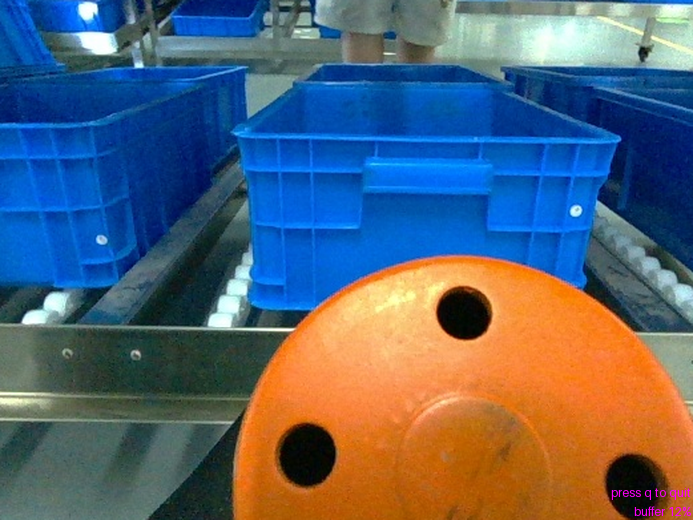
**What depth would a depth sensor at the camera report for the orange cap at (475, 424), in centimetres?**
About 6.9 cm.

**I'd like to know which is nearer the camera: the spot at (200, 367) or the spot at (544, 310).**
The spot at (544, 310).

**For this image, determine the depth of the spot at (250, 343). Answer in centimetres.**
About 43.8 cm.

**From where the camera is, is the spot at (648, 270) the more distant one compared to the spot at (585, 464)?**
Yes.

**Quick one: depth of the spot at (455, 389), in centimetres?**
About 7.1 cm.

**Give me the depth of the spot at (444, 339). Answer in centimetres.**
About 7.4 cm.

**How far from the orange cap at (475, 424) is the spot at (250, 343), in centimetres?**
About 38.4 cm.

